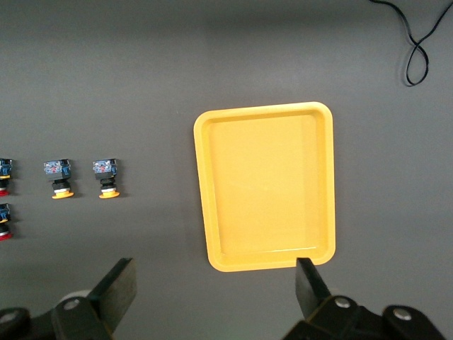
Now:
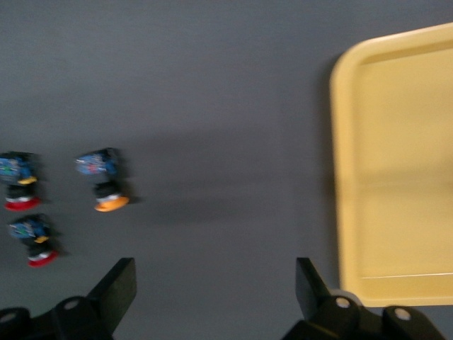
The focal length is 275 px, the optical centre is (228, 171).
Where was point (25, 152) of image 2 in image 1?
[7, 158]
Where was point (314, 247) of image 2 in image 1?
[193, 232]
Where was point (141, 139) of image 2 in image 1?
[89, 155]
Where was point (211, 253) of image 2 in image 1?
[127, 235]
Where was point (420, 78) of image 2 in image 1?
[241, 132]
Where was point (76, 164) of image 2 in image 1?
[43, 167]
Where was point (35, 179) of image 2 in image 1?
[9, 176]
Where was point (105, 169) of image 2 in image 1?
[61, 170]
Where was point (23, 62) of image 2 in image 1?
[21, 103]
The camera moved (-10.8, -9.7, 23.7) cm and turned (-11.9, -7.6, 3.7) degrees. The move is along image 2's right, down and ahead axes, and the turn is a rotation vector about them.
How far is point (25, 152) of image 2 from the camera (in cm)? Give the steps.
Match in image 1: (7, 158)
Lens distortion: small
Without the rotation = (7, 158) rotated by (11.9, 7.6, -3.7) degrees = (55, 116)
Parallax in y = 116 − 152 = -36 px
Pixels from centre = 116 − 171 = -55 px
Depth = (focal length × move down − pixels from centre × move ahead) / parallax = (275 × (-9.7) − (-55) × 23.7) / (-36) = (-2667.5 − (-1303.5)) / (-36) = -1364 / (-36) = 37.9 cm
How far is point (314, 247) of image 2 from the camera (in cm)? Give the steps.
Match in image 1: (193, 232)
Lens distortion: small
Without the rotation = (193, 232) rotated by (11.9, 7.6, -3.7) degrees = (232, 175)
Parallax in x = 232 − 314 = -82 px
Pixels from centre = 232 − 228 = 4 px
Depth = (focal length × move right − pixels from centre × move ahead) / parallax = (275 × (-10.8) − 4 × 23.7) / (-82) = (-2970 − 94.8) / (-82) = -3064.8 / (-82) = 37.4 cm
